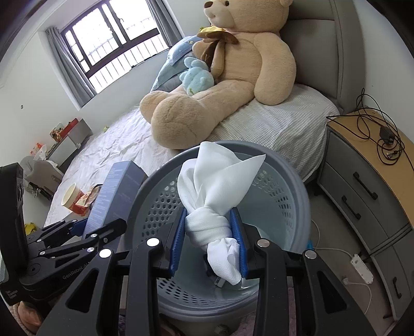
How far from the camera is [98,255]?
61mm

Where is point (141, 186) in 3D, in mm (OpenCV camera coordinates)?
(-115, 18, 261)

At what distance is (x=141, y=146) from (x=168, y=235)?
69.5cm

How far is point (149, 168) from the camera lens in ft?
1.77

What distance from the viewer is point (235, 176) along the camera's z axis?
0.13m

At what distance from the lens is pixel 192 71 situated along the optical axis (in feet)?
1.98

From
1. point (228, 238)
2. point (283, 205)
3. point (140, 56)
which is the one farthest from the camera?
point (140, 56)

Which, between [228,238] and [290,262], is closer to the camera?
[290,262]

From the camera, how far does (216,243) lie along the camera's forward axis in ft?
0.31

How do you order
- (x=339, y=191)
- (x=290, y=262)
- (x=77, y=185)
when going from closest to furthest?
(x=290, y=262) < (x=339, y=191) < (x=77, y=185)

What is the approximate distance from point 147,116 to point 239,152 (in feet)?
1.90

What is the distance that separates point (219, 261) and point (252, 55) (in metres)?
0.73

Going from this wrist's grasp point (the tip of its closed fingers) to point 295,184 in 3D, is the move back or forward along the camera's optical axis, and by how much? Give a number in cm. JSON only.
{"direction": "forward", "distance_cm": 3.1}

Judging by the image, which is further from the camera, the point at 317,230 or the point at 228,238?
the point at 317,230

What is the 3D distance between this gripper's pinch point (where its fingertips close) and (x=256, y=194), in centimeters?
18.8

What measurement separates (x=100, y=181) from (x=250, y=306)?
775mm

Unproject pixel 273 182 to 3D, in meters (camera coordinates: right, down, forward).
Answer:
(0.099, 0.009, 0.225)

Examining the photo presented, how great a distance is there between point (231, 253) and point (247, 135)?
45.1 cm

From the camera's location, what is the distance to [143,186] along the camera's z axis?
0.862 feet

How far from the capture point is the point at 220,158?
14.1 cm

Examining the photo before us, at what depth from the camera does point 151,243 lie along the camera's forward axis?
0.245 feet

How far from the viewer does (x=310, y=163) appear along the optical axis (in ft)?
1.67

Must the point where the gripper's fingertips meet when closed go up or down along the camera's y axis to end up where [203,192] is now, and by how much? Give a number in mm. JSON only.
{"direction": "up", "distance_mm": 24}

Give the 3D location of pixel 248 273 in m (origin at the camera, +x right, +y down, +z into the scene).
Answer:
(0.019, 0.046, 0.064)

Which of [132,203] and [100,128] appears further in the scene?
[100,128]

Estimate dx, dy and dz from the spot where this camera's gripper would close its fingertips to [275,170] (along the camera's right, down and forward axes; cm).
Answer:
(9.1, -4.4, 7.6)
